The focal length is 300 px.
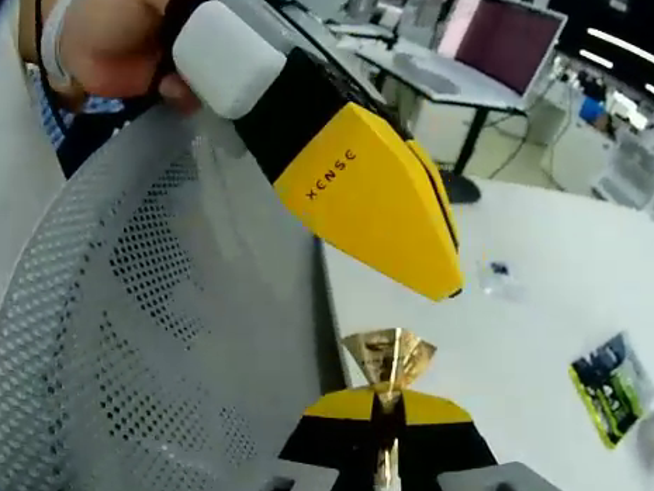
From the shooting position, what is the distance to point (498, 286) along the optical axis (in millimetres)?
300

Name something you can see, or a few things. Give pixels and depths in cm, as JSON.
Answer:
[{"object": "packet", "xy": [609, 386], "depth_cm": 19.2}]

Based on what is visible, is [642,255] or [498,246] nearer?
[498,246]

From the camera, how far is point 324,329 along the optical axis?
0.279 metres

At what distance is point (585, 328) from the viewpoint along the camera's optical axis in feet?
0.846

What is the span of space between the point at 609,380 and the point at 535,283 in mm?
165

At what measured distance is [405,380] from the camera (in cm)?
10.6

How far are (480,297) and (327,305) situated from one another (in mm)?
165

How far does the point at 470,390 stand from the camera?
0.696ft

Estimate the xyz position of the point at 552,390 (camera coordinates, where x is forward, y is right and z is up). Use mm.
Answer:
(204, 212, -145)

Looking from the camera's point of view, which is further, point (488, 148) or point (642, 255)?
point (488, 148)

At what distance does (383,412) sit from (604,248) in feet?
1.943

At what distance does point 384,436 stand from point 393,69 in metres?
0.606

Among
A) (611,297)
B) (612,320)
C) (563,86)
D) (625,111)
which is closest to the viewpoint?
(612,320)

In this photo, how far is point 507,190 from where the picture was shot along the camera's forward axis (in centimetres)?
47.0

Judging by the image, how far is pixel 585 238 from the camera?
0.403 m

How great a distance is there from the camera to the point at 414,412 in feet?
0.271

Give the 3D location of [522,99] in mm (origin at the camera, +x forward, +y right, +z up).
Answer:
(470, 390, 317)
